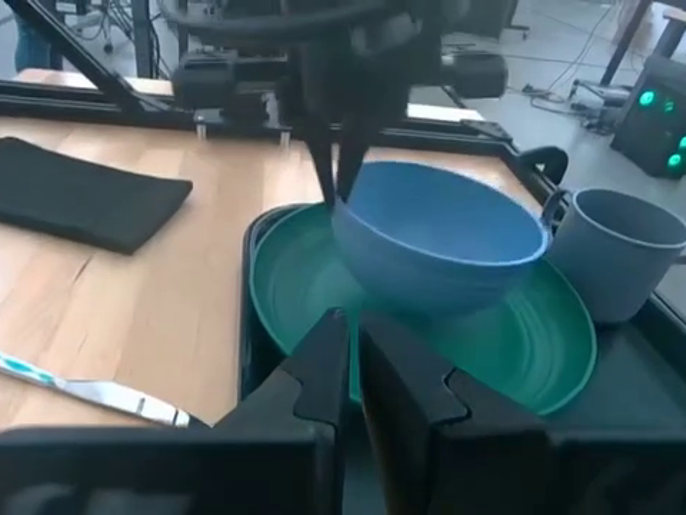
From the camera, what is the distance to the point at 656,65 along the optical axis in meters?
3.287

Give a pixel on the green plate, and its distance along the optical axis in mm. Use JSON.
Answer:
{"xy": [530, 358], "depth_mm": 338}

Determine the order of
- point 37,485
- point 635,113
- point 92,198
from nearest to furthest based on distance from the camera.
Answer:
point 37,485
point 92,198
point 635,113

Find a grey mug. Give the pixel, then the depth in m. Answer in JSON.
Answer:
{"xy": [623, 251], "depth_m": 0.352}

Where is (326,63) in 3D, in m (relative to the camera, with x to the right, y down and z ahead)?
(-0.009, -0.099, 0.235)

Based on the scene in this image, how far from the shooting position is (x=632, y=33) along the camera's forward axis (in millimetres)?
3842

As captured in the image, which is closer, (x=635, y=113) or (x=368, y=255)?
(x=368, y=255)

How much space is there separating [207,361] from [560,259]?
0.955 ft

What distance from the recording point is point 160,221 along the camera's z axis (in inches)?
16.20

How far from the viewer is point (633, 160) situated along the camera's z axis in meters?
3.340

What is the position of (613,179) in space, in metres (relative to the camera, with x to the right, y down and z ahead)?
(1.715, -0.495, 3.024)

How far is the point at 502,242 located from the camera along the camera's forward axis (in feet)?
1.196

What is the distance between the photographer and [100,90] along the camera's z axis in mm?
544

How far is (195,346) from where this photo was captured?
1.031ft

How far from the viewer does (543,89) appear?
407.5cm

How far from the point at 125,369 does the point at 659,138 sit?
3.751 metres

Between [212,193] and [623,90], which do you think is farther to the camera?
[623,90]

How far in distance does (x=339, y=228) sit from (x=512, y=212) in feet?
0.464

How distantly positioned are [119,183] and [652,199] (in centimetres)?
320.6

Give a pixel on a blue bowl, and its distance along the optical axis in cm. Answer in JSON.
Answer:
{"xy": [438, 236], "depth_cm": 39.3}
